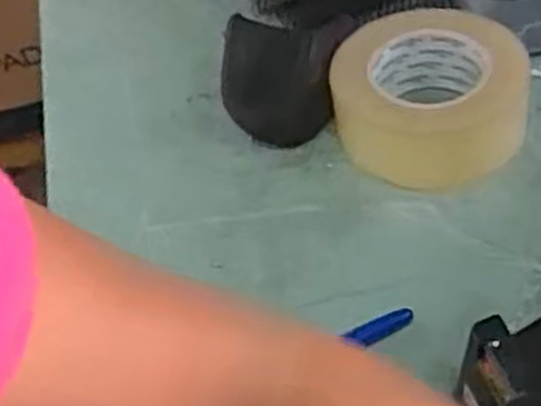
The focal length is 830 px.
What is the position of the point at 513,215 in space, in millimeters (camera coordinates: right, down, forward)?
(156, 8, 521)

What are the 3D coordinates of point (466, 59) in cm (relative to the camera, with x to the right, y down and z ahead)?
(13.9, -10.0, 58.7)

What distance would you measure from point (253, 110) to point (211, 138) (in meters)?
0.041

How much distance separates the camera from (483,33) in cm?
57.6

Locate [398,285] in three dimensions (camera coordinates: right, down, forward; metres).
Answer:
(0.081, 0.052, 0.514)

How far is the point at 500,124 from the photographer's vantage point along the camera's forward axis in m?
0.505

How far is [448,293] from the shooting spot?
19.70 inches

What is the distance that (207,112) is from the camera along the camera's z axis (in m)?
0.634

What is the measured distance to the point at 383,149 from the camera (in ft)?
1.775

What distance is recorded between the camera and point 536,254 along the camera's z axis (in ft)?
1.645

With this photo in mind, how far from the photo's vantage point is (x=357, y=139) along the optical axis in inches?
21.30

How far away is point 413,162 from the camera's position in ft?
1.779

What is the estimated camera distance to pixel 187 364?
246 mm
